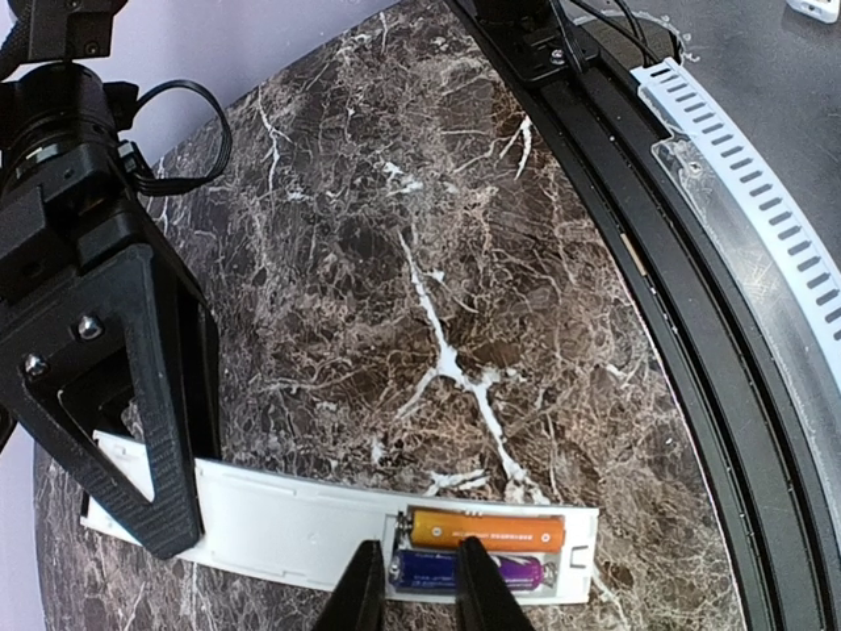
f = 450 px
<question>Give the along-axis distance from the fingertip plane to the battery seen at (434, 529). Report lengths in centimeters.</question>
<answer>1.4 cm</answer>
